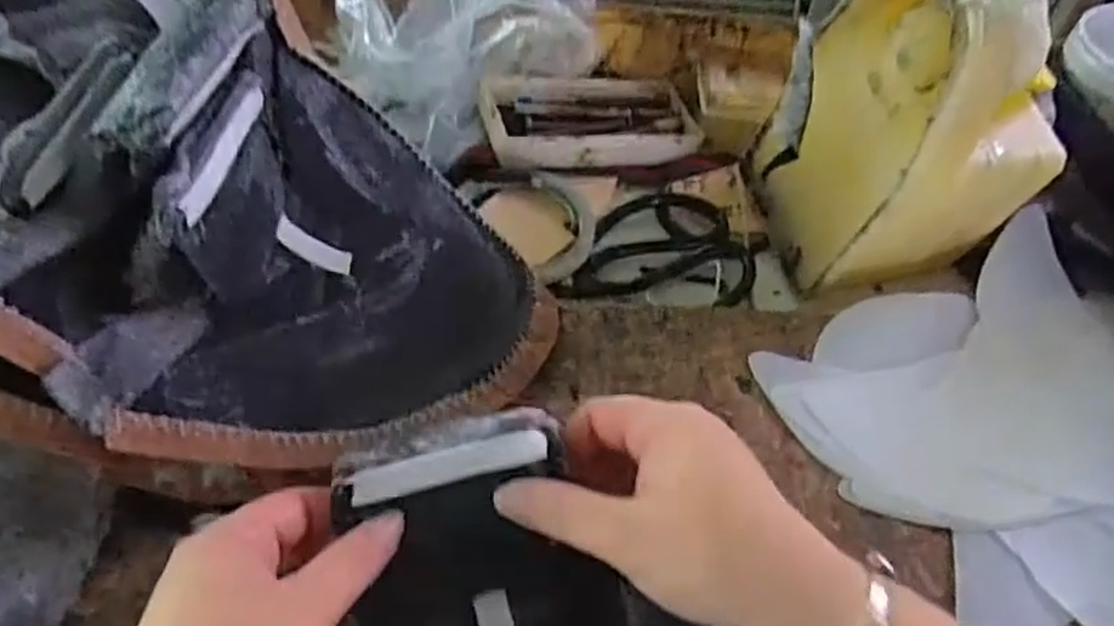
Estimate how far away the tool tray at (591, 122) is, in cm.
55.9
